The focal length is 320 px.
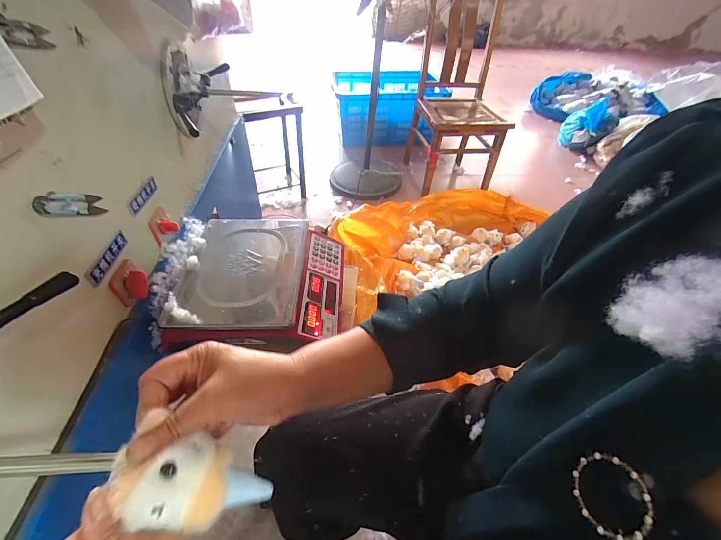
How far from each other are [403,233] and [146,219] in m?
1.13

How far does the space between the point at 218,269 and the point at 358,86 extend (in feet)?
6.78

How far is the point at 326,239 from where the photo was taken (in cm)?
77.3

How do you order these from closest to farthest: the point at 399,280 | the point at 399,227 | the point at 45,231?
1. the point at 45,231
2. the point at 399,280
3. the point at 399,227

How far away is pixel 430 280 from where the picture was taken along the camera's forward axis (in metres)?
1.25

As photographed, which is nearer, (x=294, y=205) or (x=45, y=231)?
(x=45, y=231)

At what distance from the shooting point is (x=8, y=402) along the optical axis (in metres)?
0.34

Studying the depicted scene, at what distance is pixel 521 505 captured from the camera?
0.652 ft

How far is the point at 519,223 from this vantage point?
1647mm

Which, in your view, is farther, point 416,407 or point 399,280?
point 399,280

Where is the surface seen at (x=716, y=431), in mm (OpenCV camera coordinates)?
(143, 65, 131)

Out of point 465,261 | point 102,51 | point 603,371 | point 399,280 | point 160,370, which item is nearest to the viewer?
point 603,371

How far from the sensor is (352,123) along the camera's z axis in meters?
2.05

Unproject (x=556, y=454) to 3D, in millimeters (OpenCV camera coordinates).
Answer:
(113, 107, 187)

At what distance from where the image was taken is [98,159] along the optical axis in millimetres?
484

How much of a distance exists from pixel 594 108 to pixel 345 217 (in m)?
2.10

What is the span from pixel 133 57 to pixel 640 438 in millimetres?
798

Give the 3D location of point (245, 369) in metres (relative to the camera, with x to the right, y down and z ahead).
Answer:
(-0.087, 0.076, 0.246)

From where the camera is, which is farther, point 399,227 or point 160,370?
point 399,227

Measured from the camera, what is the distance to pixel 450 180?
213.4 cm

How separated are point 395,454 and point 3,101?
530mm

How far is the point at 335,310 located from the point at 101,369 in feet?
1.24

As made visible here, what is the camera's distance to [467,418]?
1.395 ft
